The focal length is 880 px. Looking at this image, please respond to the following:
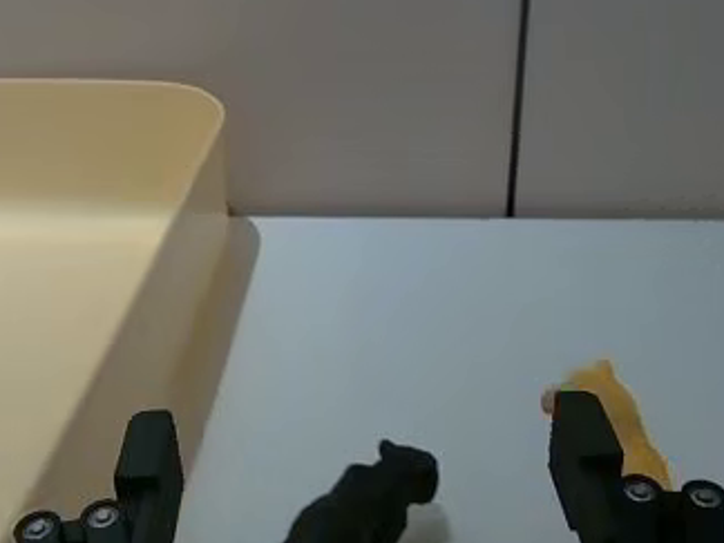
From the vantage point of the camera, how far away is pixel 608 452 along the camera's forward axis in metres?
0.162

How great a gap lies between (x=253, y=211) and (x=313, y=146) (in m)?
0.056

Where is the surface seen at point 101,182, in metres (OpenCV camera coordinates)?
(-0.143, -0.049, 0.480)

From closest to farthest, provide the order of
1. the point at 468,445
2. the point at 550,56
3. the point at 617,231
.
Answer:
the point at 468,445
the point at 550,56
the point at 617,231

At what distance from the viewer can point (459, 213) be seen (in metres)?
0.513

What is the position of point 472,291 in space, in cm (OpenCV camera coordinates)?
(5.6, 1.0, 44.7)

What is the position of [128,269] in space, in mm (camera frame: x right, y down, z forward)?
(-122, -1, 458)

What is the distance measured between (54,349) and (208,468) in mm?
110

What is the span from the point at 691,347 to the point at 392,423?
14.7cm

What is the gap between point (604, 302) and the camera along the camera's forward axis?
0.439 m

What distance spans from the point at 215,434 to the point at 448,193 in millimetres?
212

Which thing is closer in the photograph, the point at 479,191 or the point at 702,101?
the point at 702,101

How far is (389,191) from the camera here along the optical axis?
0.506 meters

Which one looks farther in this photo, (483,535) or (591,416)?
(483,535)

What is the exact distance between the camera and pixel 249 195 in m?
0.510

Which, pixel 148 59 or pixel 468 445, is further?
pixel 148 59

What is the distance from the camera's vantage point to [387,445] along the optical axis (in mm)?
341

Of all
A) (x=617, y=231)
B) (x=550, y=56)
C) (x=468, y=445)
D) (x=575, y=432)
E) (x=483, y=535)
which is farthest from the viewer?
(x=617, y=231)

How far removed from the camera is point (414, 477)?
1.044 feet

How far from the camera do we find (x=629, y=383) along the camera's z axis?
0.390 metres

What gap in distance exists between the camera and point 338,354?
0.405 metres

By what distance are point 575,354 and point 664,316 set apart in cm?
5.6
